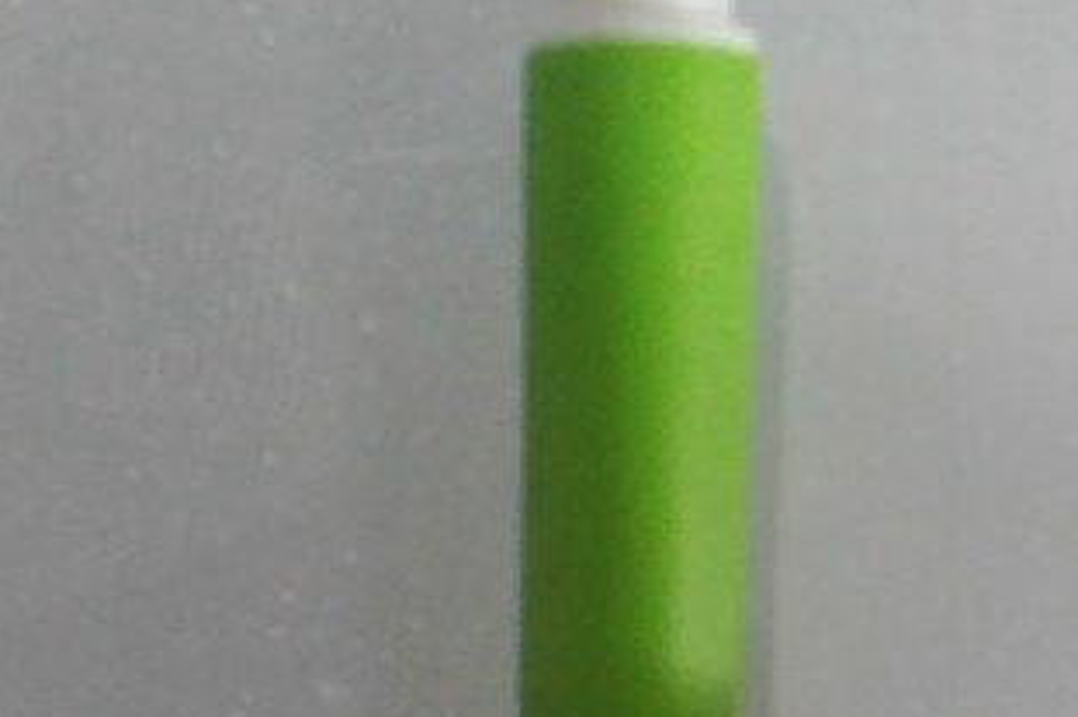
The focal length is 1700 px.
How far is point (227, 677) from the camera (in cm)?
14.2
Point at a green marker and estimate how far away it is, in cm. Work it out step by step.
Position in the image: (642, 122)
Edges: (521, 639), (743, 641)
Apparent size = √((743 − 521)² + (641 − 639)²) = 222 px
True size ≈ 1.4 cm
Depth = focal length × true size / apparent size = 1700 × 1.4 / 222 = 10.7 cm
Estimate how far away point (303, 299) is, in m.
0.137
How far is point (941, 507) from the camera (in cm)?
13.9
